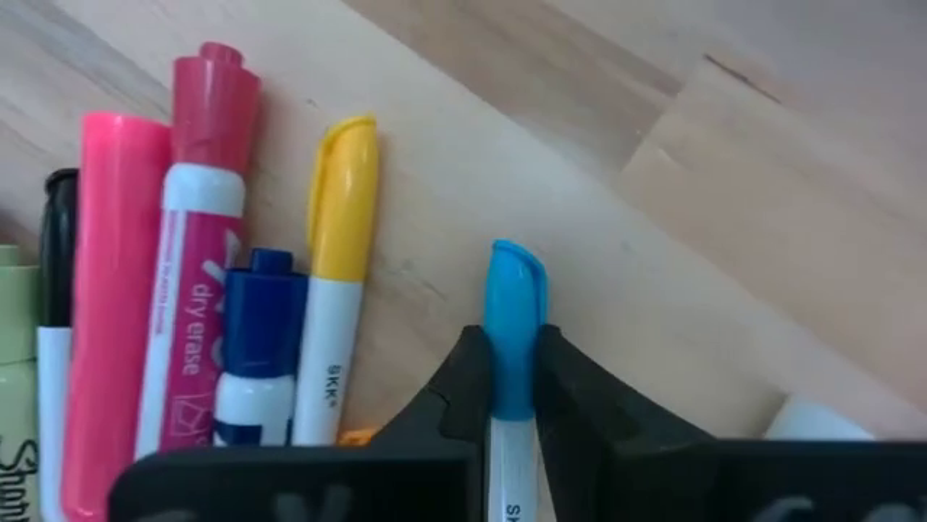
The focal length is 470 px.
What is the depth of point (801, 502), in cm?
3.6
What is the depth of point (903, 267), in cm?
10.7
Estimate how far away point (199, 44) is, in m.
0.120
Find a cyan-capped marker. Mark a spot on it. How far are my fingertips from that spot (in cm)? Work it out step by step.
Where the fingertips would meet: pixel (511, 342), depth: about 10.9 cm
Cyan-capped marker: pixel (516, 280), depth: about 10.5 cm
Forward = object depth - fingertip depth = 10.5 - 10.9 = -0.4 cm
Right of the fingertips: about 0.1 cm
Down from the fingertips: about -1.5 cm
Straight-line distance = sqrt(forward^2 + right^2 + down^2) = sqrt((-0.4)^2 + 0.1^2 + (-1.5)^2) = 1.6 cm
